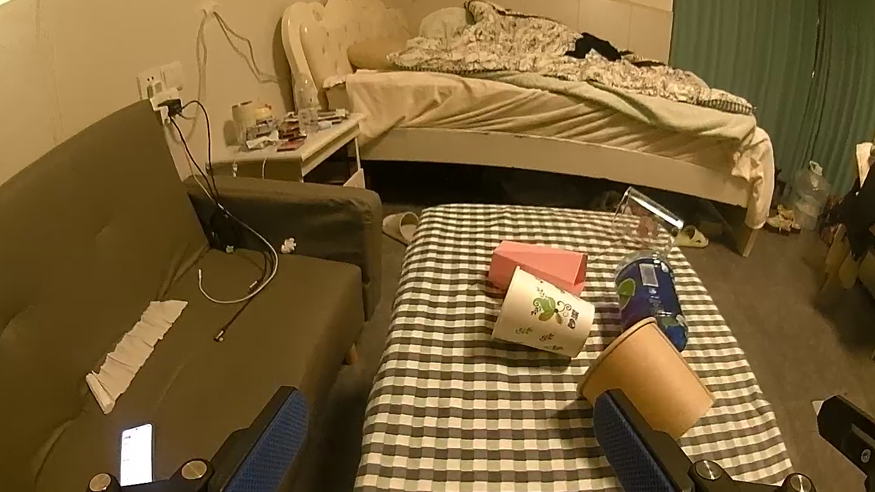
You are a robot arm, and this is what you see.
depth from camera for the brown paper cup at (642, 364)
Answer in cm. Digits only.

24.3

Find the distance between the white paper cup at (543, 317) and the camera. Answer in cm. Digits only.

31.5

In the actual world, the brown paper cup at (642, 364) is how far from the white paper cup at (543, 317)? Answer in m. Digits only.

0.098

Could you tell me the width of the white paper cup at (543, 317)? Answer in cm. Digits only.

5.7

